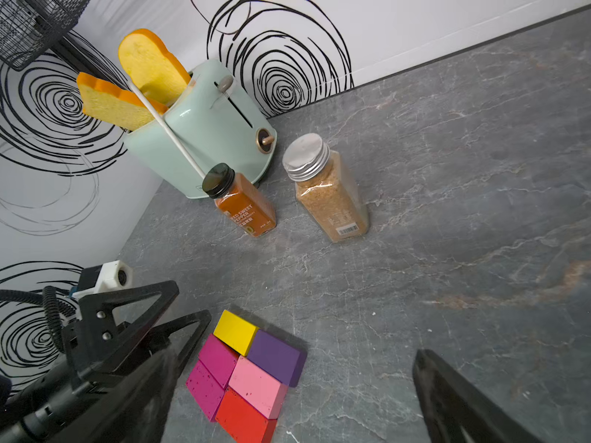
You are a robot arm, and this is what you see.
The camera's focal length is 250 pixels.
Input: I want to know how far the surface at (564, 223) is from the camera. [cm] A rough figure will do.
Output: Approximately 19 centimetres.
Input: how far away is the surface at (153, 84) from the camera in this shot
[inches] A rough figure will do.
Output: Approximately 16 inches.
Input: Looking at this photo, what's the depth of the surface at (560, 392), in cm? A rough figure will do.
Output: Approximately 15 centimetres.
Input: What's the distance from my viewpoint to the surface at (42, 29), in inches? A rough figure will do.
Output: Approximately 19 inches.
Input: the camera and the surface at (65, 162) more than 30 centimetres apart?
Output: Yes.
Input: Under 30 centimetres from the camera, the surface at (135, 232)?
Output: No.
